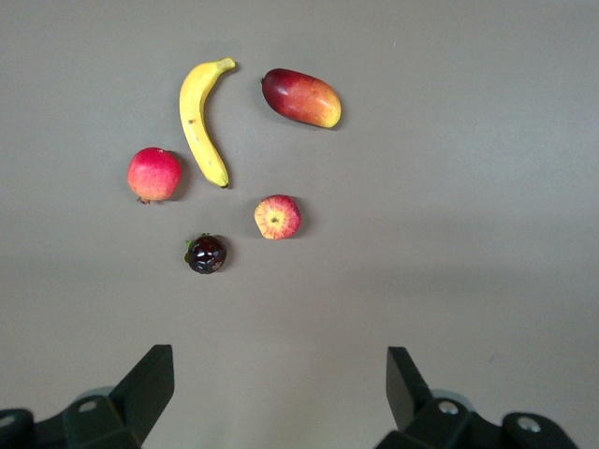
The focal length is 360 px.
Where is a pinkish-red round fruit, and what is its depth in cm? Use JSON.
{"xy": [154, 170], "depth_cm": 52.2}
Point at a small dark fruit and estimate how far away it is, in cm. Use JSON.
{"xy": [207, 252], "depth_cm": 55.1}
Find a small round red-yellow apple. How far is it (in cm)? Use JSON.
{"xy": [277, 215], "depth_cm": 51.9}
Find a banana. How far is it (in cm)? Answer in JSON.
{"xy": [198, 83], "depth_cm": 52.9}
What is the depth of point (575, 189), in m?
0.556
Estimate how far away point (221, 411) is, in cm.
64.0
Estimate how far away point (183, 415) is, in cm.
64.5
